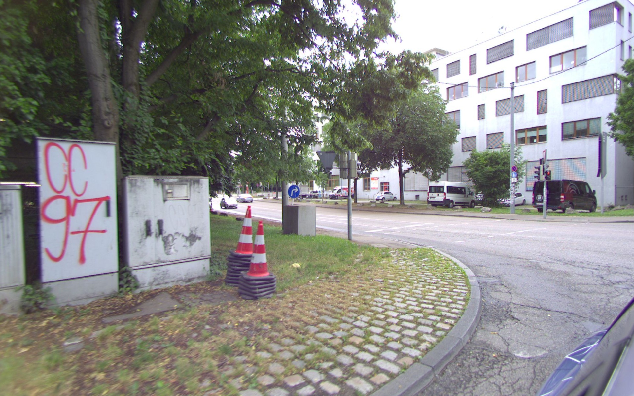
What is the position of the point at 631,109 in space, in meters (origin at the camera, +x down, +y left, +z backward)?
(-5.87, -23.07, -23.69)

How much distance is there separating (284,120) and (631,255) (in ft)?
29.7

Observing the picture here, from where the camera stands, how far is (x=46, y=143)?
3860 millimetres

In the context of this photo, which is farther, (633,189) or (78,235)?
(633,189)

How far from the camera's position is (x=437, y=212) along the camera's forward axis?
26065 mm

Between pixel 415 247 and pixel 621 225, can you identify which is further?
pixel 621 225

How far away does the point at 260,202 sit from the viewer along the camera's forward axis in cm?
5052

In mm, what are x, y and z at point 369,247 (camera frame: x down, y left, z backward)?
(1431, -1587, -9148)

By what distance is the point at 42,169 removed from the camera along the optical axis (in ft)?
12.6

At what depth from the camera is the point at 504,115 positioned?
134 feet

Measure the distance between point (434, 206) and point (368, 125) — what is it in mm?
22019

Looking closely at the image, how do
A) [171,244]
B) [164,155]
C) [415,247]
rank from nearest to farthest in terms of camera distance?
[171,244] → [164,155] → [415,247]

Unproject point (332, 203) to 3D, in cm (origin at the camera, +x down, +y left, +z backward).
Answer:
(114, -251, -4300)

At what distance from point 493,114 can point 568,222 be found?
29.4 metres

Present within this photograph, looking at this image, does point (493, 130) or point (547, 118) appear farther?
point (493, 130)

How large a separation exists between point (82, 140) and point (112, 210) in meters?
0.90

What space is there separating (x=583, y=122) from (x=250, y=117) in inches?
1582

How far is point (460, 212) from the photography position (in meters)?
25.0

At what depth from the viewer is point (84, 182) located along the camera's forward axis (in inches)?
162

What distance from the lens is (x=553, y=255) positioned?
8.39m

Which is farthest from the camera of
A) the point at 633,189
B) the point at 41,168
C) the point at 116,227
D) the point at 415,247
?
the point at 633,189

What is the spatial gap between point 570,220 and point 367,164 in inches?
890

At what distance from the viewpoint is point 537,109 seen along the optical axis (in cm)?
3771
